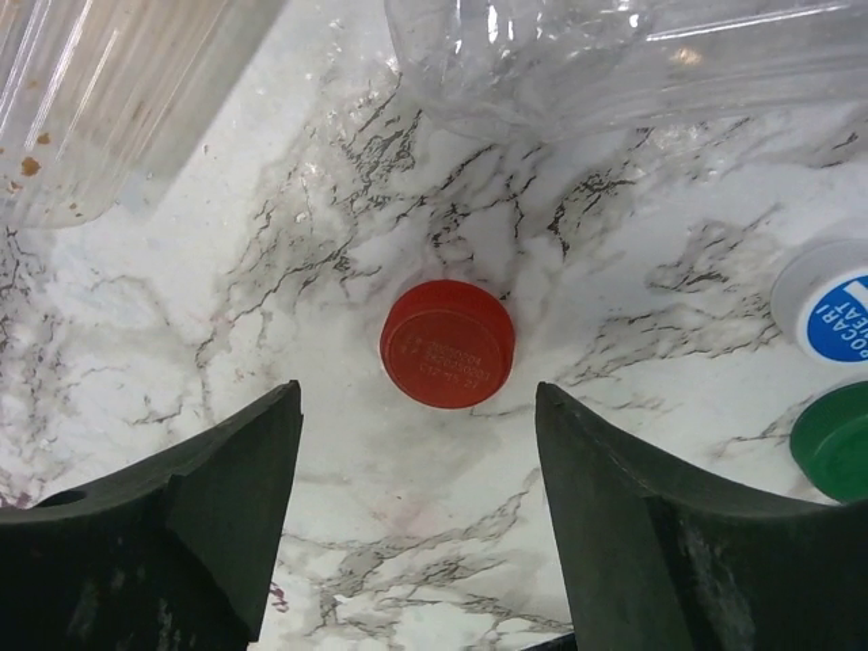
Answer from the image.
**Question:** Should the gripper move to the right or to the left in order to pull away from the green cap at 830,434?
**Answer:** left

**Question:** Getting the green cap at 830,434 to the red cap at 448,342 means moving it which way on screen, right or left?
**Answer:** left

